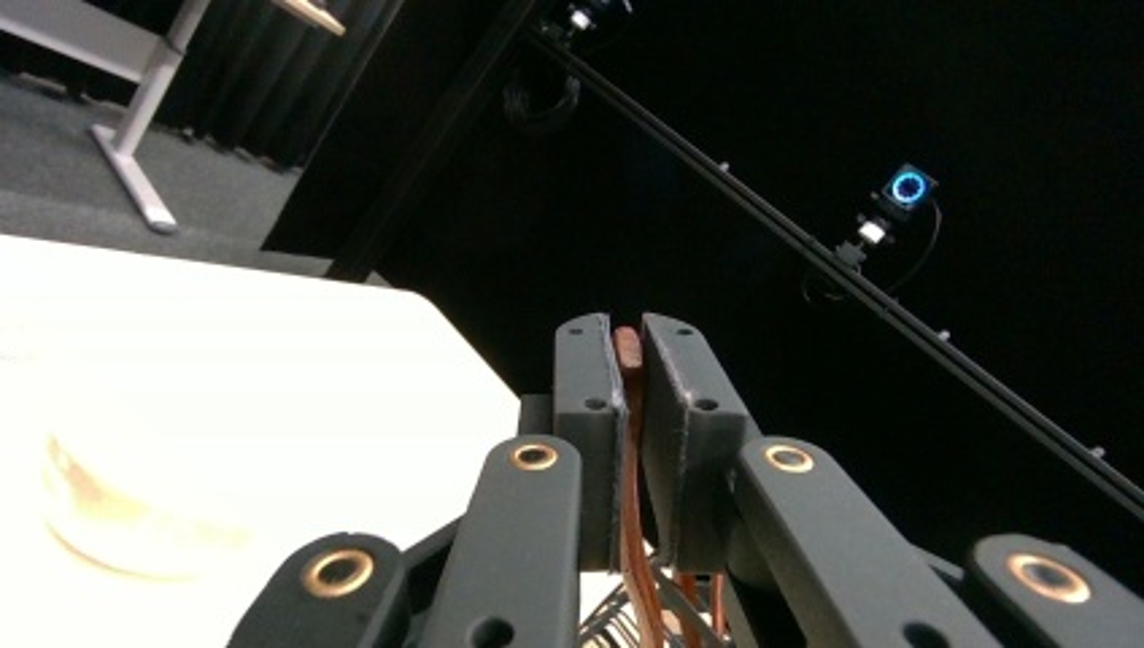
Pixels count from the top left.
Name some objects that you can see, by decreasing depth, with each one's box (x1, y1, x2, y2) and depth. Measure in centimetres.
- black curtain: [0, 0, 402, 167]; 219.8 cm
- white desk: [0, 0, 345, 235]; 157.0 cm
- black camera: [874, 165, 936, 221]; 112.9 cm
- white desk: [0, 235, 518, 648]; 40.2 cm

